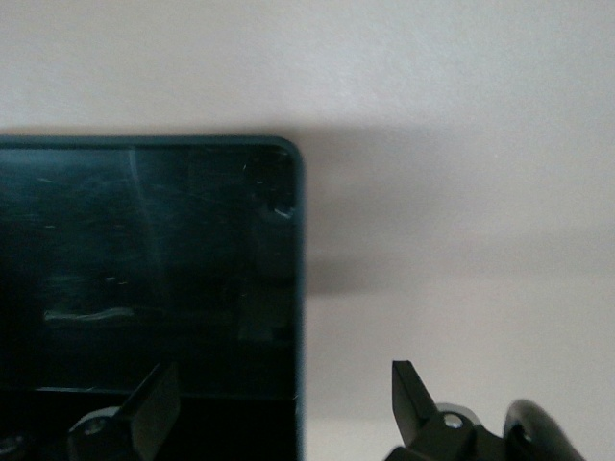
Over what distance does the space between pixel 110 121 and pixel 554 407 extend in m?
0.424

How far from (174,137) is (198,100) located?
0.032 meters

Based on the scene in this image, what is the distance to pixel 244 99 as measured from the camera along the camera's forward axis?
0.253 metres

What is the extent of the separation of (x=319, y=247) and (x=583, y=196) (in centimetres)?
19.2

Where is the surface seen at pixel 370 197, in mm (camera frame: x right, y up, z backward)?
(44, 25, -269)

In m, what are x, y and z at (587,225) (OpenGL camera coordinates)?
(0.202, 0.005, -0.267)

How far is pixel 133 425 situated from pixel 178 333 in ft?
0.680

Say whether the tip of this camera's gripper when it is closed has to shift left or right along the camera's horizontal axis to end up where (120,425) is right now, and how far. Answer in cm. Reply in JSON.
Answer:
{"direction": "left", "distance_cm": 4.6}

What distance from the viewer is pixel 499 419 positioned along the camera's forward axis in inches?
12.74

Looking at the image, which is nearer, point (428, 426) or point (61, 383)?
point (428, 426)

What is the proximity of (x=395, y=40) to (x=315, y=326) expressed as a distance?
0.217 m

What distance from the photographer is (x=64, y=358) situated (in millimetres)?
324

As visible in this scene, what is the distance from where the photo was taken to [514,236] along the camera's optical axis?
27.3 centimetres

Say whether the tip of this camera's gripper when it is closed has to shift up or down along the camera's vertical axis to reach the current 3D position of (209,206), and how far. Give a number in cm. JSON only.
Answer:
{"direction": "up", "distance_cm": 7.8}

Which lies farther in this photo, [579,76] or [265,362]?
[265,362]

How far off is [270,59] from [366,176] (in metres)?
0.102

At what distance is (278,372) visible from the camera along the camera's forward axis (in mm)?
317

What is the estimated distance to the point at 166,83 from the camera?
9.93 inches

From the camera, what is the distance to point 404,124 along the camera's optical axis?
0.830ft

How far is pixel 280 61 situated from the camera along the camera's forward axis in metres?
0.245

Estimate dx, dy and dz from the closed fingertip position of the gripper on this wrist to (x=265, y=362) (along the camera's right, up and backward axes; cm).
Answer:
(-2.7, -5.1, -15.1)

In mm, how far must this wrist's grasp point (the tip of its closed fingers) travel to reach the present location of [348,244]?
134

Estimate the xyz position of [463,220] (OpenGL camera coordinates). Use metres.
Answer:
(0.112, 0.008, -0.271)

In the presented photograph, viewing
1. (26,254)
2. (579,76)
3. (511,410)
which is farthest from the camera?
(511,410)

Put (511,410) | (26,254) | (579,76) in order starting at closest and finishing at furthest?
(579,76) < (26,254) < (511,410)

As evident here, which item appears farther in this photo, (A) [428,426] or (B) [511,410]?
(B) [511,410]

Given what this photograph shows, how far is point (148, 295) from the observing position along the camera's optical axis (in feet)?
0.988
